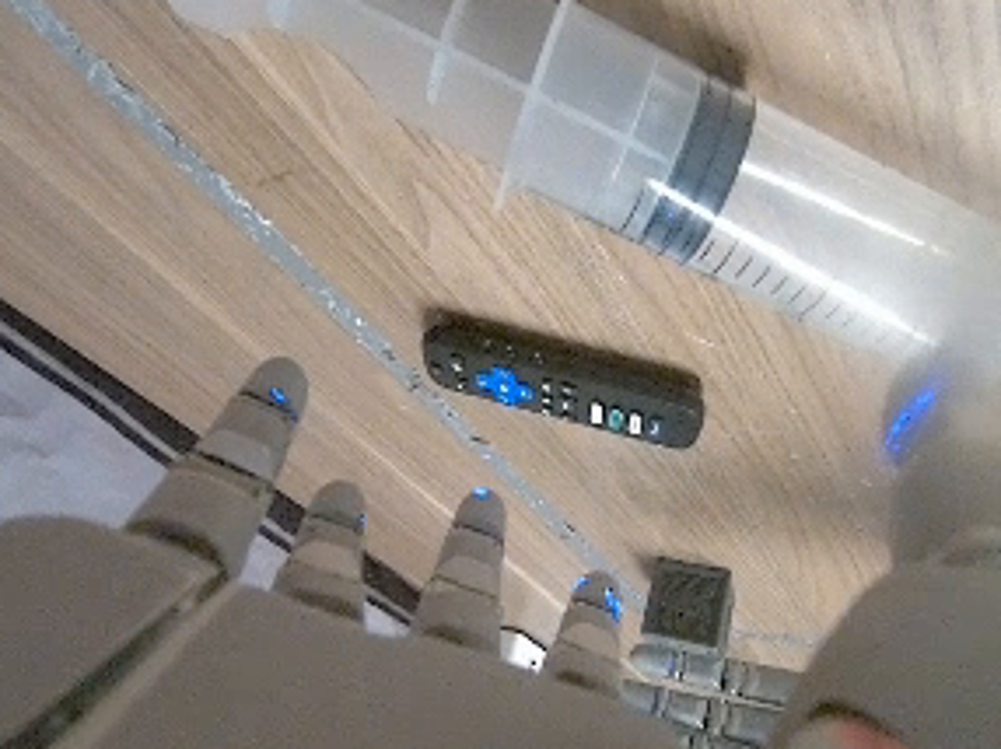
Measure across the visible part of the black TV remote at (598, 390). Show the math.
True span ≈ 13.0 cm
Endpoints: (425, 347), (700, 416)
Span in pixels = √((700 - 425)² + (416 - 347)²) = 284 px
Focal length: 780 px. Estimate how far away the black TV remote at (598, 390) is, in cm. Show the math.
Distance from the camera = focal length · true span / span in pixels = 780 · 13.0 / 284 = 35.7 cm
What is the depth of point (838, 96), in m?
0.22
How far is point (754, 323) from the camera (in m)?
0.32
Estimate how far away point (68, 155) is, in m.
0.35
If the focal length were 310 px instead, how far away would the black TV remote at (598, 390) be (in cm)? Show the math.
Distance from the camera = focal length · true span / span in pixels = 310 · 13.0 / 284 = 14.2 cm
